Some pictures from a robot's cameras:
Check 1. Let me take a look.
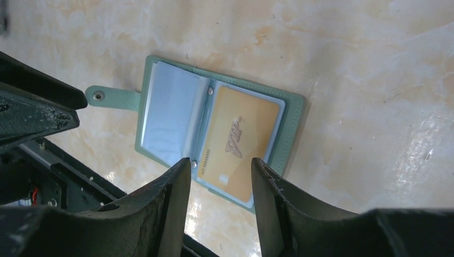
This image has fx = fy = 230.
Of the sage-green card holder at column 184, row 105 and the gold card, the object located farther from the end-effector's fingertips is the sage-green card holder.
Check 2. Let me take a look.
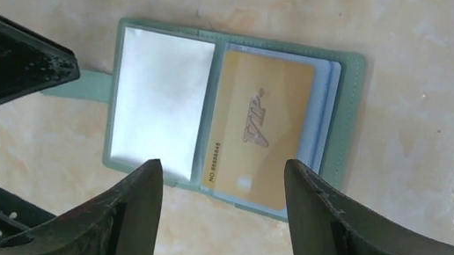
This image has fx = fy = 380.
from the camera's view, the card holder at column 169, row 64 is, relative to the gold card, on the left.
